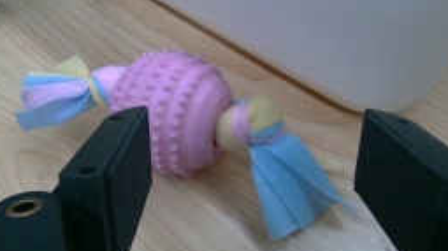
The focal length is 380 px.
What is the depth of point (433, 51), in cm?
15.4
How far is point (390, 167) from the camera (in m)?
0.08
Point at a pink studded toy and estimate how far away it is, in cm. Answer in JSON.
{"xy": [202, 123], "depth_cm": 15.6}
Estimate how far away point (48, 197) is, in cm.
6.8
